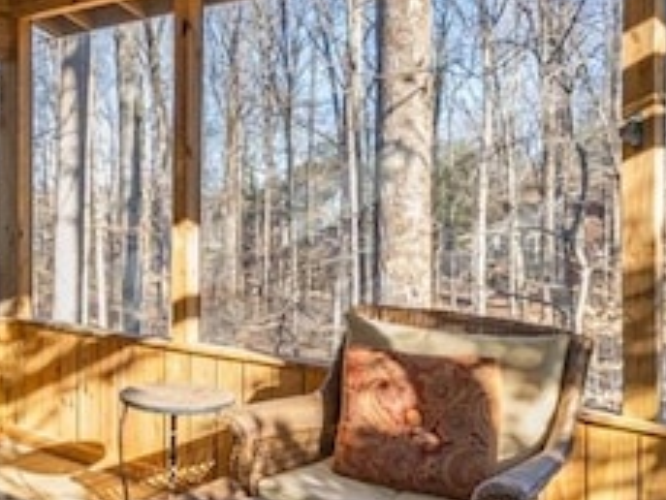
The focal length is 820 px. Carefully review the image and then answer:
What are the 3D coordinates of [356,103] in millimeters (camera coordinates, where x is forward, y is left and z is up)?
(5656, -114, 980)

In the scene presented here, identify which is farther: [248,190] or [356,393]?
[248,190]

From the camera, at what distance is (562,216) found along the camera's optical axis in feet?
17.4

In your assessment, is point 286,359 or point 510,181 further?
point 510,181

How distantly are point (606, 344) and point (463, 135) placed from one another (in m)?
1.43

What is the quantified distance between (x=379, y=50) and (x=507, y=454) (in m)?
3.14

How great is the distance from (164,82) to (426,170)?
190cm

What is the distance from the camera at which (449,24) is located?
5.41m

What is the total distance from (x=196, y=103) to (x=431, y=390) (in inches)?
77.3

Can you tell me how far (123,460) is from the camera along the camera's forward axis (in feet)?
13.0

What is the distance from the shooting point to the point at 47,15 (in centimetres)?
469

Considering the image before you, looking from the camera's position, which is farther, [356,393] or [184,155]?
[184,155]

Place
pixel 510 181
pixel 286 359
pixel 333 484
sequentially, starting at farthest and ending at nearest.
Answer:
pixel 510 181 → pixel 286 359 → pixel 333 484

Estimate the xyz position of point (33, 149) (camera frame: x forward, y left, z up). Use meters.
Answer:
(4.82, 1.85, 0.63)

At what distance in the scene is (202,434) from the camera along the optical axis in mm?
4204

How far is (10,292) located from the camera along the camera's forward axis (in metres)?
4.84

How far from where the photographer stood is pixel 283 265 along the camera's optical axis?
586 cm

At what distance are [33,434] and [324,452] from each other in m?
2.24

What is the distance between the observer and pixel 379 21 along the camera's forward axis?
5520 millimetres

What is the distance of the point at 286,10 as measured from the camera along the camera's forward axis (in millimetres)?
5928

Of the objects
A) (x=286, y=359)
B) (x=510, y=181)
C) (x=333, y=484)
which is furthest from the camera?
(x=510, y=181)

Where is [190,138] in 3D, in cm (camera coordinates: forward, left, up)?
(423, 75, 59)

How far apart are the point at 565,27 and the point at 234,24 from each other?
84.1 inches
